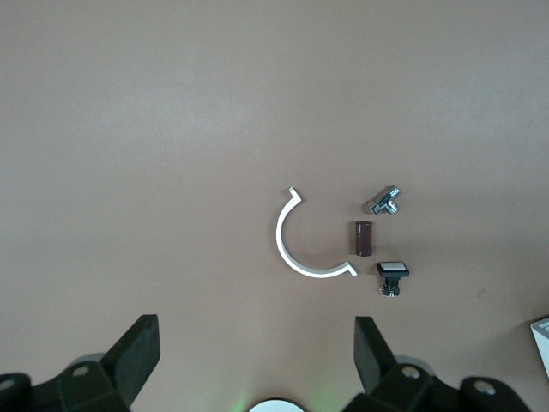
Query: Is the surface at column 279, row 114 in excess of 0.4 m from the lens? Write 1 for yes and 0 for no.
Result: 1
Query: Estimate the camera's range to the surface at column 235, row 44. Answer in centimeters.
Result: Roughly 56.8 cm
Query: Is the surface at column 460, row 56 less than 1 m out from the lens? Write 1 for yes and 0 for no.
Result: 1
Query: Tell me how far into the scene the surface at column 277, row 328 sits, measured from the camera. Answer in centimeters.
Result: Roughly 66.1 cm
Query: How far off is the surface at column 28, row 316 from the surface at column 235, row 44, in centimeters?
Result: Roughly 68.0 cm
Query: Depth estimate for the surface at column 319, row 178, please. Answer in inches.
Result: Roughly 23.7 in
